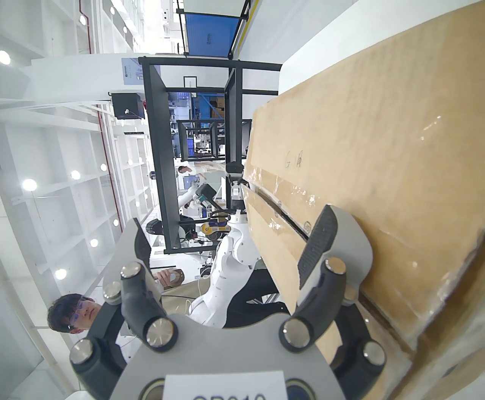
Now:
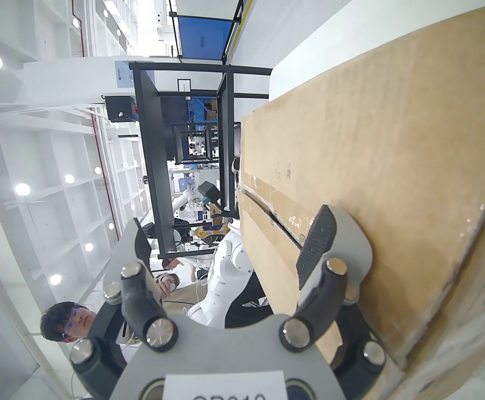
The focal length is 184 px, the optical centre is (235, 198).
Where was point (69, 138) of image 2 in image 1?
[76, 135]
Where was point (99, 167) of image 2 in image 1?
[105, 164]
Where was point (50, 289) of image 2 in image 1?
[55, 284]
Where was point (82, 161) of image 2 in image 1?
[88, 157]
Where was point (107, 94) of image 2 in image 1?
[113, 91]
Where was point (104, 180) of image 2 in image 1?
[110, 176]
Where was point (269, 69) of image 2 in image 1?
[279, 65]
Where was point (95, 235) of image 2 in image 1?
[100, 231]
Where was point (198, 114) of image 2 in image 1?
[203, 111]
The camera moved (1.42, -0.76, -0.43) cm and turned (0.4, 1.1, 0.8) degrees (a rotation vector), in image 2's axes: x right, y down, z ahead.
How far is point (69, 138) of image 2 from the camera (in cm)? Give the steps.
Same point in image 1: (76, 135)
Lens distortion: too large to triangulate
Depth ≈ 371.7 cm
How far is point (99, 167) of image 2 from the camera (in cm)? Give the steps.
Same point in image 1: (105, 164)
Lens distortion: small
Corrected for the turn = (105, 164) rotated by (-0.4, -1.1, -0.8) degrees = (99, 167)
Shift in x = 99 − 99 = 0 px, too small to triangulate
Depth ≈ 475.1 cm
